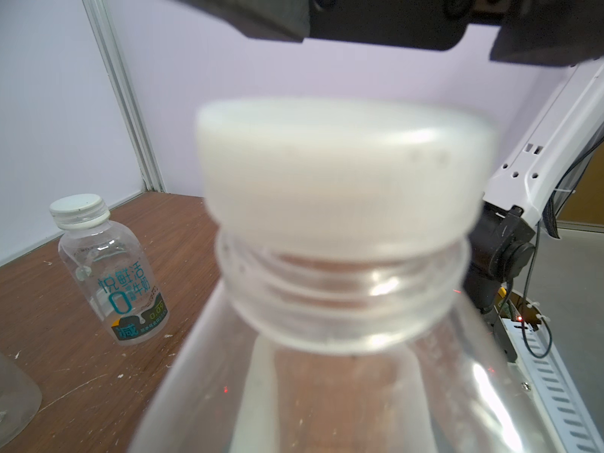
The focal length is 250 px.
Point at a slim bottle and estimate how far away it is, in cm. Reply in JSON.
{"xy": [117, 282], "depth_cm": 26.2}
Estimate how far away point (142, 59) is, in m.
0.524
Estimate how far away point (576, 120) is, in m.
0.261
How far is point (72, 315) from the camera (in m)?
0.338
